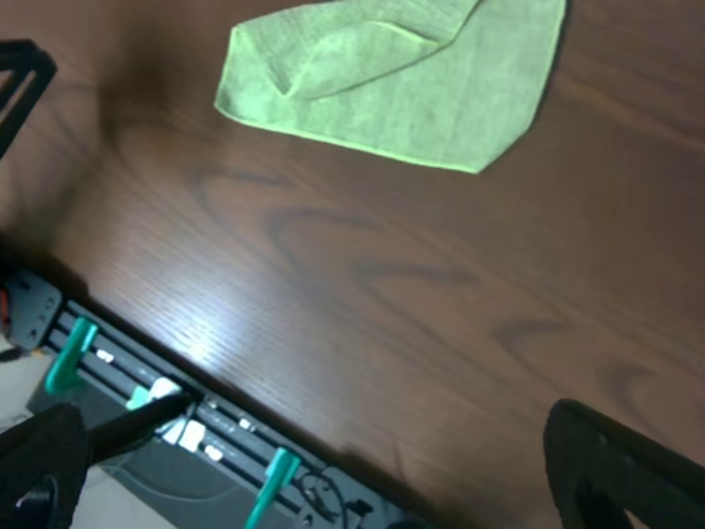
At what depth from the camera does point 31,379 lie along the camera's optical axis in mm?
469

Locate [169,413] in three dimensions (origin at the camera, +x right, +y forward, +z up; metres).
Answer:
(-0.162, 0.409, -0.132)

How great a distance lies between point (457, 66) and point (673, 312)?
0.286 m

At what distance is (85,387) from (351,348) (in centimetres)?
27.4

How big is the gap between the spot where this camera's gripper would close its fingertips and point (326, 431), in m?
0.373

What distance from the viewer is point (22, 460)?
0.070 meters

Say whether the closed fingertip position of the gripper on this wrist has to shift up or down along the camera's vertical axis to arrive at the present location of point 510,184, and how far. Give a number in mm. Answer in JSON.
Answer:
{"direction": "up", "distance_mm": 107}

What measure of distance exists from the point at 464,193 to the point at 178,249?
0.284 m

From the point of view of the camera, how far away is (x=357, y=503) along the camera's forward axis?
41.3cm

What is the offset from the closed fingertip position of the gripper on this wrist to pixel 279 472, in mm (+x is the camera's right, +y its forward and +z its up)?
(-56, 324, -150)

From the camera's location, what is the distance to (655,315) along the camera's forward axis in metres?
0.430

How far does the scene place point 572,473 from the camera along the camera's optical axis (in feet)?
0.285

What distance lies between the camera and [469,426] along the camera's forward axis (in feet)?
1.433

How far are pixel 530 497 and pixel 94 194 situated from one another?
0.512m

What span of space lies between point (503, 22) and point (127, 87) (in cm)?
38.1

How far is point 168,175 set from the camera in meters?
0.475

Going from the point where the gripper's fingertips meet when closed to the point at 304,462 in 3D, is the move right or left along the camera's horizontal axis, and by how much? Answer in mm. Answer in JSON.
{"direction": "left", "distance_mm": 35}

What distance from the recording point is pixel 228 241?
46.5 centimetres

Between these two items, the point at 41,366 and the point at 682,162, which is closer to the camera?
the point at 682,162

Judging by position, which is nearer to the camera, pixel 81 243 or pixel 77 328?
pixel 77 328

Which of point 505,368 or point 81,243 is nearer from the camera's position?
point 505,368

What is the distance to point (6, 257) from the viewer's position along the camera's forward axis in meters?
0.455

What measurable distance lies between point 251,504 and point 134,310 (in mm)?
222

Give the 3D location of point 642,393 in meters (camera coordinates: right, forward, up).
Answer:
(0.245, 0.427, -0.109)

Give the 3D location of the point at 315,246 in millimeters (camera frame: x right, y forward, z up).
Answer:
(-37, 458, 18)
